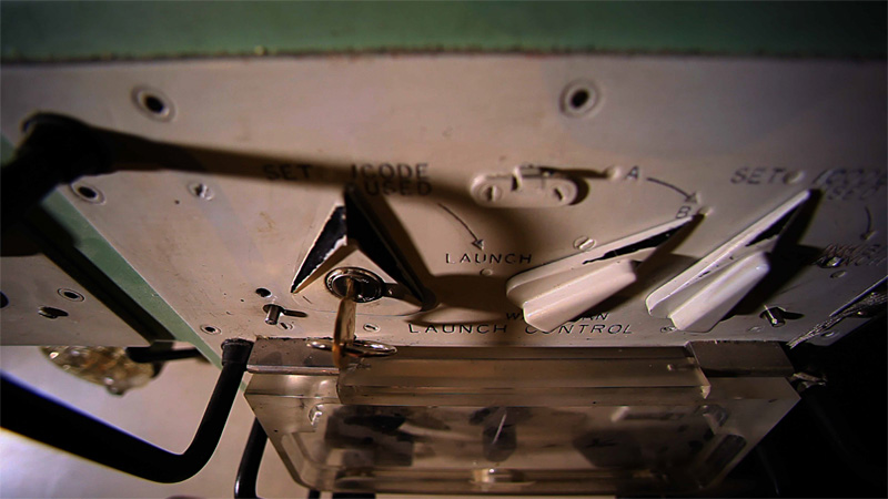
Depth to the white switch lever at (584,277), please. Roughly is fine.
18 cm
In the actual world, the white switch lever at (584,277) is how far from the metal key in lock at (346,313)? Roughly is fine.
8 cm
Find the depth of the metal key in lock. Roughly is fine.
18 cm
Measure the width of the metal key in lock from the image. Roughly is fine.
2 cm
